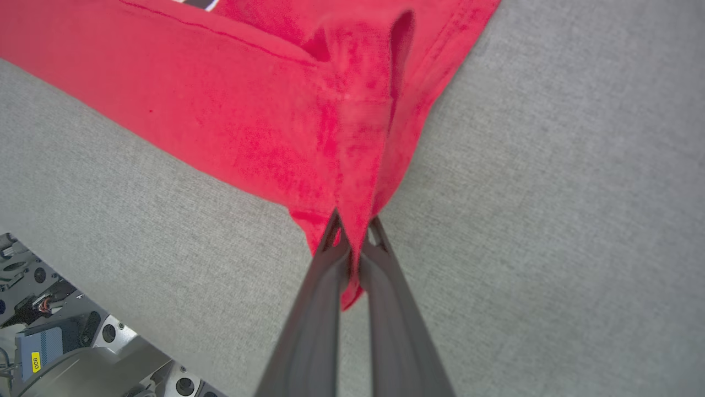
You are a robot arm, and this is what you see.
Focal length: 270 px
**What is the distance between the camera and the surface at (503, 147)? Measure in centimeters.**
roughly 13.6 cm

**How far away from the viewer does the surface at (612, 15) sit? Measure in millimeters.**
roughly 134 mm

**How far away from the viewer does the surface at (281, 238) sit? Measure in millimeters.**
roughly 149 mm

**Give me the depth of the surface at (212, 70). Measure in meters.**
roughly 0.149 m

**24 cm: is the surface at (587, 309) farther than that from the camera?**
no

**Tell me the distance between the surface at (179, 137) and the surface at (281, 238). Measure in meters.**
roughly 0.084 m

